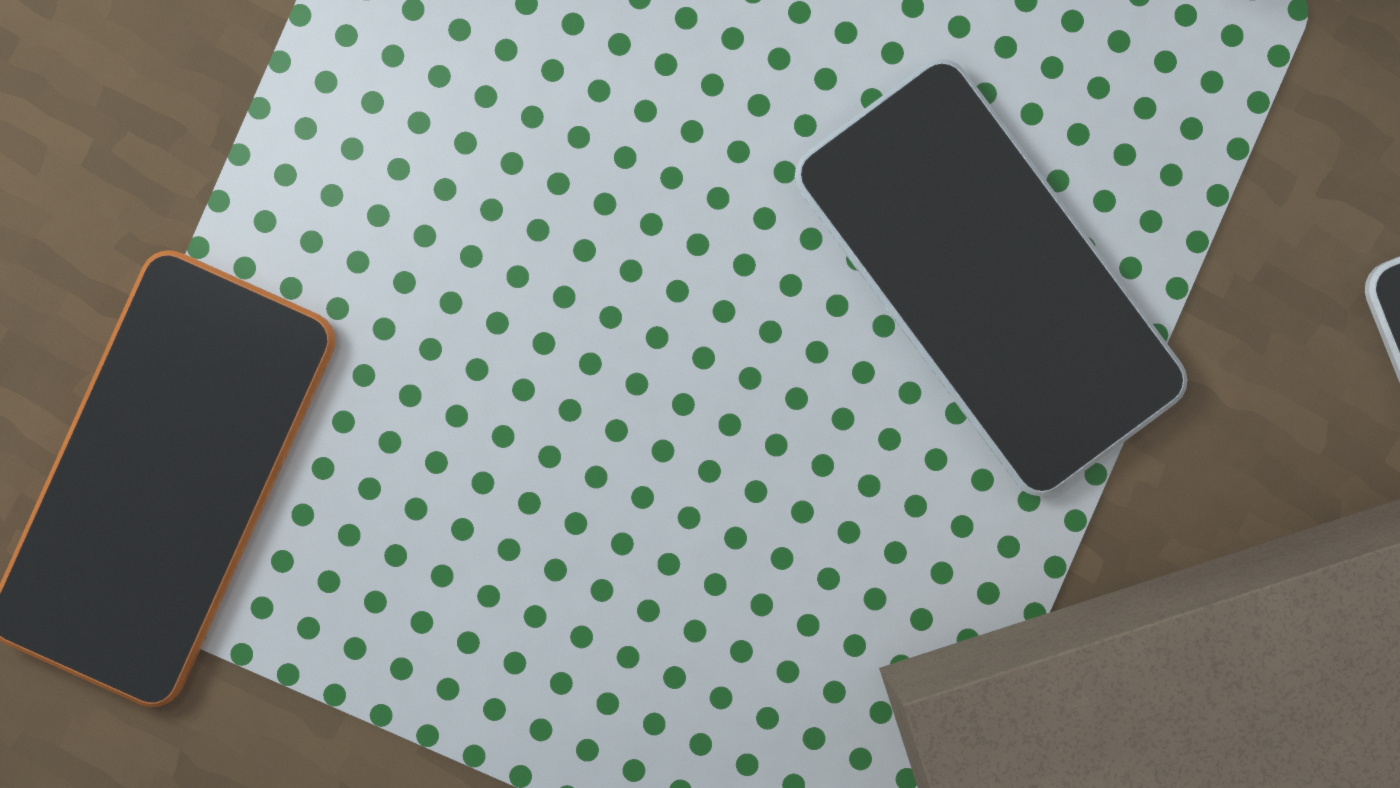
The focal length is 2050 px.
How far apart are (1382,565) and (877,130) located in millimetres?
234

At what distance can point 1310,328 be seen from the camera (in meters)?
0.76

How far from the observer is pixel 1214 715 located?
2.192 ft

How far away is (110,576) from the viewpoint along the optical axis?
2.462ft

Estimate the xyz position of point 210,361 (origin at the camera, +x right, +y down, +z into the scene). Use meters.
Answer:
(-0.179, -0.012, 0.750)

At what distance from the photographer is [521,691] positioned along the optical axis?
75.9 cm

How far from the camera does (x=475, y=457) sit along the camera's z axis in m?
0.76

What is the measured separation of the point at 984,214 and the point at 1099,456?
0.10 m

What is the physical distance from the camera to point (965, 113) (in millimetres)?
750

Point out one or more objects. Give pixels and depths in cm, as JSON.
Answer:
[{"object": "phone", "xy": [162, 478], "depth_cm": 75.0}]

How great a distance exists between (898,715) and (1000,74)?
0.24m

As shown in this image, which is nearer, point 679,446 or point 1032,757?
point 1032,757

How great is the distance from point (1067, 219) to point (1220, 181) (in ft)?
0.20

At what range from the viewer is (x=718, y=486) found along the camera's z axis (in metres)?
0.76

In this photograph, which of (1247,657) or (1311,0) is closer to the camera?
(1247,657)

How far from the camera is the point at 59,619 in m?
0.75

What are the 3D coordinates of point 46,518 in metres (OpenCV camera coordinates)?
(-0.239, 0.046, 0.750)
